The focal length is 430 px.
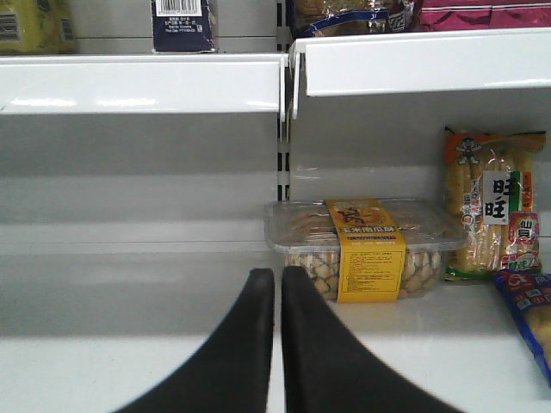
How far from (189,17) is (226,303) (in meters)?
0.348

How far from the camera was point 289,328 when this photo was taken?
91 millimetres

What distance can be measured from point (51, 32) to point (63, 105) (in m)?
0.297

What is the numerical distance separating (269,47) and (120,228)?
0.344 metres

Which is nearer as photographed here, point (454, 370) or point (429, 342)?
point (454, 370)

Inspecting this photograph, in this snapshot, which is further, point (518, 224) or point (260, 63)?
point (518, 224)

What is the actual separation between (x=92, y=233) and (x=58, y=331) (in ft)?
0.631

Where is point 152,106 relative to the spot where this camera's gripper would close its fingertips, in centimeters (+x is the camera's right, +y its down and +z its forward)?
(-6.9, -7.8, 12.0)

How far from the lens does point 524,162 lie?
0.554 meters

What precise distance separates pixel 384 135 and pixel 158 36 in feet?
1.227

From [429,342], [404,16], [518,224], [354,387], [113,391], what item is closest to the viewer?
[354,387]

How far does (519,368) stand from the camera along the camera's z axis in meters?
0.412

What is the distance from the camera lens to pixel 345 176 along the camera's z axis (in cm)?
61.5

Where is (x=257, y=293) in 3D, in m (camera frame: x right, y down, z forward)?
(-0.004, 0.023, 0.098)

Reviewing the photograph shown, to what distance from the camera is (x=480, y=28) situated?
0.314 m

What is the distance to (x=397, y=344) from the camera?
1.474ft

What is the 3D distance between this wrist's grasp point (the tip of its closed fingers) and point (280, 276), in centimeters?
1.5

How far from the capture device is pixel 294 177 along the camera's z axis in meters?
0.617

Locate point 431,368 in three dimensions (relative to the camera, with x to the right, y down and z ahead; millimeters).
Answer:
(151, 171, 416)

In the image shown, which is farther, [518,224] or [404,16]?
[518,224]

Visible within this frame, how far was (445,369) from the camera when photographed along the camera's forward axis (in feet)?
1.359

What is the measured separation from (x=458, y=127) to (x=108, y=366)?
1.694 ft

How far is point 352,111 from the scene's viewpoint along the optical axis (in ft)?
1.922

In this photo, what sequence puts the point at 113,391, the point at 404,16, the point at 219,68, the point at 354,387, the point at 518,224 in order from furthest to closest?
1. the point at 518,224
2. the point at 113,391
3. the point at 404,16
4. the point at 219,68
5. the point at 354,387

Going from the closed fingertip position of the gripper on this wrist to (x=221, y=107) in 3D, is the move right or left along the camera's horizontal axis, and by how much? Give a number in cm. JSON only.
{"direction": "left", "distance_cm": 3.0}

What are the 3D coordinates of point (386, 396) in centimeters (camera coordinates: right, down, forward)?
(1.6, 2.9, 6.1)

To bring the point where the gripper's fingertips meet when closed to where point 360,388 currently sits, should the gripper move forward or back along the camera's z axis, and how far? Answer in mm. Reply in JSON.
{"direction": "back", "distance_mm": 57}
